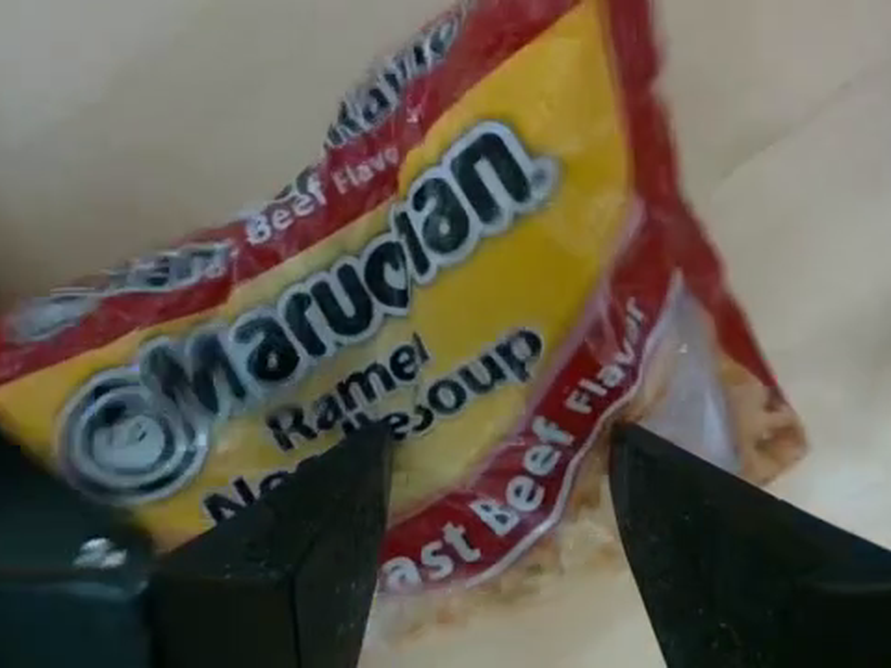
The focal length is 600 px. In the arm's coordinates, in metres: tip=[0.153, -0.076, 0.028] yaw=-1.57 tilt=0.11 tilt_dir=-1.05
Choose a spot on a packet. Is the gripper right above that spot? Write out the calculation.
Packet: pixel (466, 294)
Spot straight below the gripper: (496, 444)
Offset right in the picture: about -0.006 m
Offset up in the picture: about 0.028 m
Picture right, in the arm's axes = (cos(yaw), sin(yaw)) = (cos(-1.57), sin(-1.57)) = (0.001, -1.000)
Picture up, in the arm's axes = (-sin(yaw), cos(yaw)) = (1.000, 0.001)
Move = offset right * picture right + offset up * picture up = -0.006 * (0.001, -1.000) + 0.028 * (1.000, 0.001) = (0.028, 0.006) m
New position = tip + move = (0.153, -0.076) + (0.028, 0.006) = (0.181, -0.070) m
Length of the move = sqrt(0.028^2 + 0.006^2) = 0.029 m
Lined up (within 0.02 m)? 0.029 >= 0.02, so no
